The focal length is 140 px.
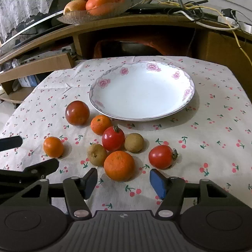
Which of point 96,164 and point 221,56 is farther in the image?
point 221,56

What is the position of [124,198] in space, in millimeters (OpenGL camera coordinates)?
(-2, -83, -150)

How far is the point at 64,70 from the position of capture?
42.4 cm

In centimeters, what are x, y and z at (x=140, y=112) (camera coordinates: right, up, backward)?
(2.3, 2.2, -23.2)

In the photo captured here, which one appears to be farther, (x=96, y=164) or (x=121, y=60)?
(x=121, y=60)

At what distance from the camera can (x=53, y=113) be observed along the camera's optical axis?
0.921ft

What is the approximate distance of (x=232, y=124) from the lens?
19.3 cm

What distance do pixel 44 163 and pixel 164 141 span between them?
15.7cm

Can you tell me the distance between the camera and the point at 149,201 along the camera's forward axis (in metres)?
0.143

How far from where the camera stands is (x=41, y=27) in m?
0.613

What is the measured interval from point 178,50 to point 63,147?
487 millimetres

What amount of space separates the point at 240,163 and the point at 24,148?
0.361 metres

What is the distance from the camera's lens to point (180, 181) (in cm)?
8.7

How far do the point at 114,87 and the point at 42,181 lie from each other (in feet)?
0.782

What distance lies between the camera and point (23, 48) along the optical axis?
1.250 feet

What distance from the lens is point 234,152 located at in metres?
0.160

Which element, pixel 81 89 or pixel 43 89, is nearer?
pixel 81 89
